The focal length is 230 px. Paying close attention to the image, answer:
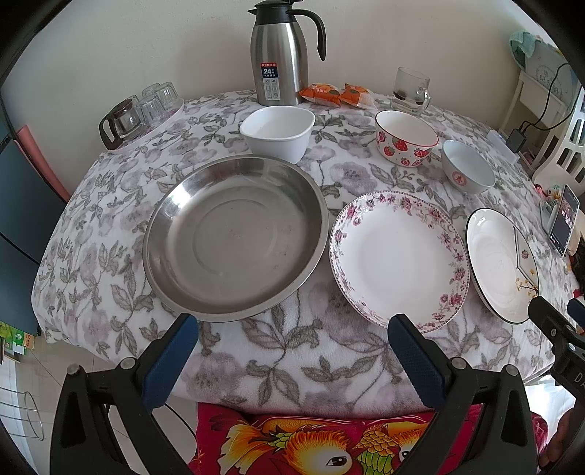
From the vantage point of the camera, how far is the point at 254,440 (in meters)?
0.124

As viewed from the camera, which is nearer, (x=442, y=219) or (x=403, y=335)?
(x=403, y=335)

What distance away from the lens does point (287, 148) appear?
29.3 centimetres

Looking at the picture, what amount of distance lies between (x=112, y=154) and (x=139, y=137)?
0.107 meters

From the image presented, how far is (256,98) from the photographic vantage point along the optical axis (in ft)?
1.564

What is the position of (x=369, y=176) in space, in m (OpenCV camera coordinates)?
(0.119, -0.114, 0.314)

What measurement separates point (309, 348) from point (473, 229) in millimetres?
270

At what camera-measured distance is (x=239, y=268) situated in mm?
256

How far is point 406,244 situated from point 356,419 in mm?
207

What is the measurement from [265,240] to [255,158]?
0.124 metres

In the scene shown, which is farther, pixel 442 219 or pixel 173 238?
pixel 173 238

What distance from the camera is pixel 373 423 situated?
14.3cm

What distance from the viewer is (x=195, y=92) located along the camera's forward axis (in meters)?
0.523

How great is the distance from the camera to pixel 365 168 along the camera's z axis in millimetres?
322

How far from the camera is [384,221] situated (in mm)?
270

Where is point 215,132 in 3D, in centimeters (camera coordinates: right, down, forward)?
(-15.7, -24.5, 39.8)

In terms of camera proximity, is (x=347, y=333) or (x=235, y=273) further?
(x=235, y=273)

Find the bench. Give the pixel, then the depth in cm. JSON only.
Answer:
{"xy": [293, 358], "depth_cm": 20.6}
